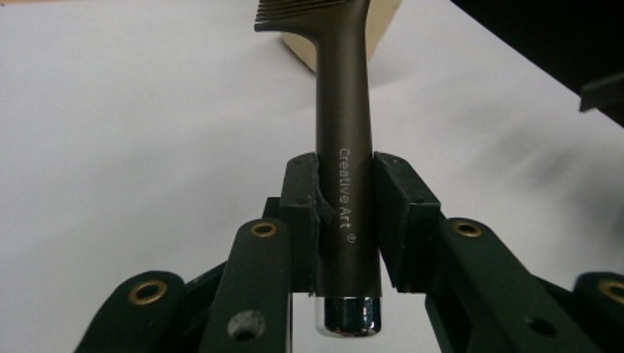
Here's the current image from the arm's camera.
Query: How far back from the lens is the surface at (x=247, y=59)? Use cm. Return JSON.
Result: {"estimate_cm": 29.9}
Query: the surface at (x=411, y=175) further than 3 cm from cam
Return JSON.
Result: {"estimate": true}
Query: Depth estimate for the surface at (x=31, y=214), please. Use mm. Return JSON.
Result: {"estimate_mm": 169}
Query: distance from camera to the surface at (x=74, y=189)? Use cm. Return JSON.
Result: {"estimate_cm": 18.4}
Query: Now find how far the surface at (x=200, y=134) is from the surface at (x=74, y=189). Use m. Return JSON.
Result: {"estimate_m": 0.085}
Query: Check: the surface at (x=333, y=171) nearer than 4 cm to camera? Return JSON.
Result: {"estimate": false}
